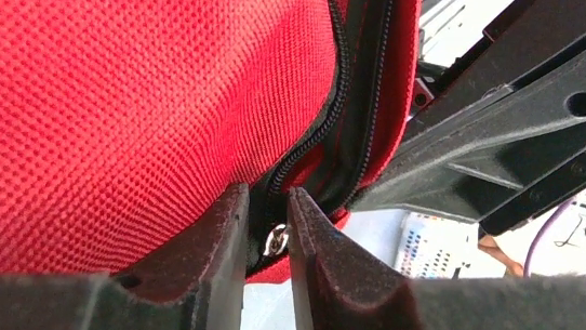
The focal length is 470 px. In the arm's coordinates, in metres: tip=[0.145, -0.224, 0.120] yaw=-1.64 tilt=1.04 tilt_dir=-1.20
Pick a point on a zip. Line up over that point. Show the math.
Zip: pixel (340, 185)
Spot straight below the gripper: (265, 192)
Gap right in the picture ≈ 0.011 m
Gap up in the picture ≈ 0.005 m
Picture right, in the arm's axes = (cos(yaw), sin(yaw)) = (cos(-1.64), sin(-1.64)) = (-0.069, -0.998)
Picture up, in the arm's axes = (-sin(yaw), cos(yaw)) = (0.998, -0.069)
Move = gap right * picture right + gap up * picture up = 0.011 * (-0.069, -0.998) + 0.005 * (0.998, -0.069) = (0.004, -0.011) m
Target = tip + move = (0.145, -0.224) + (0.004, -0.011) = (0.149, -0.235) m
Length of the move = sqrt(0.004^2 + (-0.011)^2) = 0.012 m
Lined up to begin with (within 0.02 m)? 0.012 < 0.02, so yes
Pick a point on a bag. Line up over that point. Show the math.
Bag: pixel (120, 40)
Spot straight below the gripper: (265, 192)
Gap right in the picture ≈ -0.041 m
Gap up in the picture ≈ 0.058 m
Picture right, in the arm's axes = (cos(yaw), sin(yaw)) = (cos(-1.64), sin(-1.64)) = (-0.069, -0.998)
Picture up, in the arm's axes = (-sin(yaw), cos(yaw)) = (0.998, -0.069)
Move = gap right * picture right + gap up * picture up = -0.041 * (-0.069, -0.998) + 0.058 * (0.998, -0.069) = (0.061, 0.037) m
Target = tip + move = (0.145, -0.224) + (0.061, 0.037) = (0.206, -0.187) m
Length of the move = sqrt(0.061^2 + 0.037^2) = 0.071 m
Lined up to begin with (within 0.02 m)? 0.071 >= 0.02, so no
